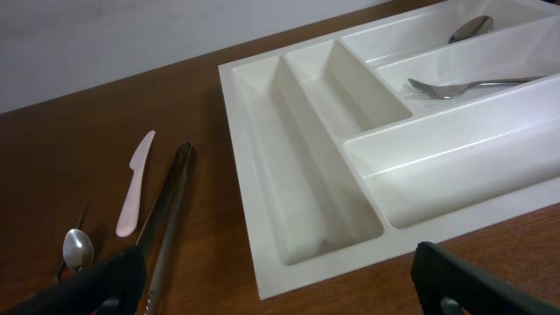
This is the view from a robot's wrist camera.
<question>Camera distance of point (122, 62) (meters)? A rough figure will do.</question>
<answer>0.53</answer>
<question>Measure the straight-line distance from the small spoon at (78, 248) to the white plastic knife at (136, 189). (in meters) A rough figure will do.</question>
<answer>0.08</answer>
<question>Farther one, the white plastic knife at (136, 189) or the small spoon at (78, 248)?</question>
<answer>white plastic knife</answer>
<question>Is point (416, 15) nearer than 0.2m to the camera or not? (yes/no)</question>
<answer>no</answer>
